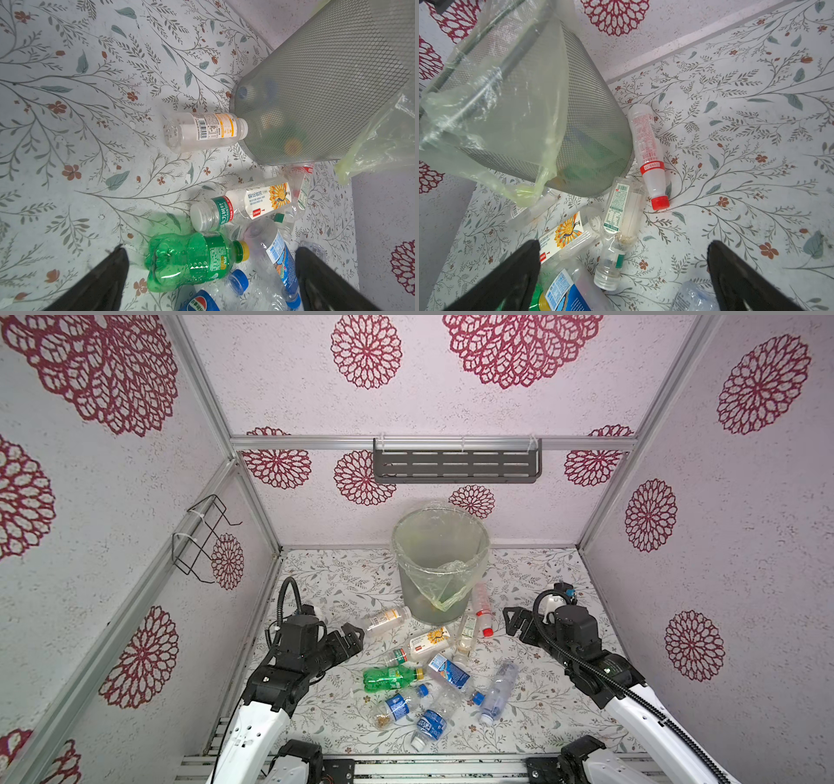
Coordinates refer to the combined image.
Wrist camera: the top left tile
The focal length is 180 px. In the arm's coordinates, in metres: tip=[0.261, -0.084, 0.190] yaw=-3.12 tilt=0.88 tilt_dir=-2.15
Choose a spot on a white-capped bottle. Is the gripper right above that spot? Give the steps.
White-capped bottle: pixel (203, 131)
Where the gripper would land: (136, 223)
Gap right in the image ≈ 0.071 m
Gap up in the image ≈ 0.122 m
Image right, in the arm's axes = (cos(yaw), sin(yaw)) = (cos(-3.12), sin(-3.12)) = (-1.000, -0.022)
Image up, in the arm's axes = (-sin(yaw), cos(yaw)) = (0.022, -1.000)
Move = gap right * image right + gap up * image up = 0.071 * (-1.000, -0.022) + 0.122 * (0.022, -1.000) = (-0.068, -0.124) m
Goal = tip + move = (0.261, -0.084) + (-0.068, -0.124) = (0.193, -0.208) m
Distance to move = sqrt((-0.068)^2 + (-0.124)^2) = 0.141 m
Lined up (within 0.02 m)? 0.141 >= 0.02, so no
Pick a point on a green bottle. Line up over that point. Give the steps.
Green bottle: pixel (192, 260)
Where the gripper would land: (136, 223)
Gap right in the image ≈ 0.057 m
Gap up in the image ≈ -0.041 m
Image right, in the arm's axes = (cos(yaw), sin(yaw)) = (cos(-3.12), sin(-3.12)) = (-1.000, -0.022)
Image up, in the arm's axes = (-sin(yaw), cos(yaw)) = (0.022, -1.000)
Move = gap right * image right + gap up * image up = 0.057 * (-1.000, -0.022) + (-0.041) * (0.022, -1.000) = (-0.058, 0.040) m
Goal = tip + move = (0.261, -0.084) + (-0.058, 0.040) = (0.203, -0.044) m
Distance to move = sqrt((-0.058)^2 + 0.040^2) = 0.070 m
Lined up to begin with (within 0.02 m)? 0.070 >= 0.02, so no
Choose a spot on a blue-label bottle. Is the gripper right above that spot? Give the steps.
Blue-label bottle: pixel (279, 254)
Where the gripper would land: (136, 223)
Gap right in the image ≈ 0.219 m
Gap up in the image ≈ -0.058 m
Image right, in the arm's axes = (cos(yaw), sin(yaw)) = (cos(-3.12), sin(-3.12)) = (-1.000, -0.022)
Image up, in the arm's axes = (-sin(yaw), cos(yaw)) = (0.022, -1.000)
Move = gap right * image right + gap up * image up = 0.219 * (-1.000, -0.022) + (-0.058) * (0.022, -1.000) = (-0.220, 0.053) m
Goal = tip + move = (0.261, -0.084) + (-0.220, 0.053) = (0.041, -0.031) m
Distance to move = sqrt((-0.220)^2 + 0.053^2) = 0.226 m
Lined up (within 0.02 m)? 0.226 >= 0.02, so no
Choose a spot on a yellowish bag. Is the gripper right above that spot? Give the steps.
Yellowish bag: pixel (414, 131)
Where the gripper would land: (136, 223)
Gap right in the image ≈ 0.207 m
Gap up in the image ≈ 0.090 m
Image right, in the arm's axes = (cos(yaw), sin(yaw)) = (cos(-3.12), sin(-3.12)) = (-1.000, -0.022)
Image up, in the arm's axes = (-sin(yaw), cos(yaw)) = (0.022, -1.000)
Move = gap right * image right + gap up * image up = 0.207 * (-1.000, -0.022) + 0.090 * (0.022, -1.000) = (-0.205, -0.095) m
Goal = tip + move = (0.261, -0.084) + (-0.205, -0.095) = (0.056, -0.179) m
Distance to move = sqrt((-0.205)^2 + (-0.095)^2) = 0.226 m
Lined up (within 0.02 m)? 0.226 >= 0.02, so no
